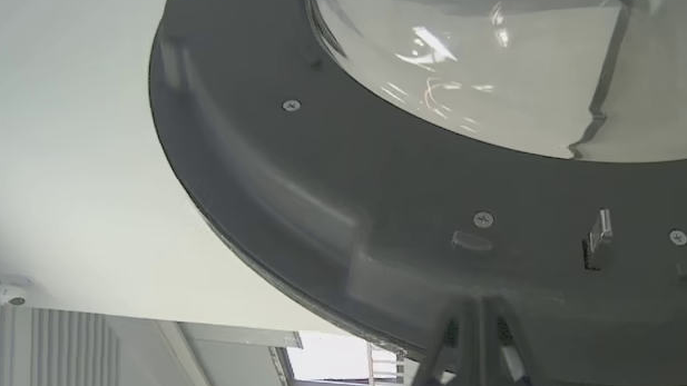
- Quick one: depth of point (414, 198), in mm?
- 123 millimetres, roughly.
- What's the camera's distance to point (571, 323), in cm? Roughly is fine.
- It's 11 centimetres away.
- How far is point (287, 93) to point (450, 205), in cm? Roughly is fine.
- Looks like 5 centimetres.
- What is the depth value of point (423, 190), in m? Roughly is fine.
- Approximately 0.12 metres.
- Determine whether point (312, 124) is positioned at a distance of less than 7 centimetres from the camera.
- No
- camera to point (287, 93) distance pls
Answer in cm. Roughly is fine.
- Maybe 14 centimetres.
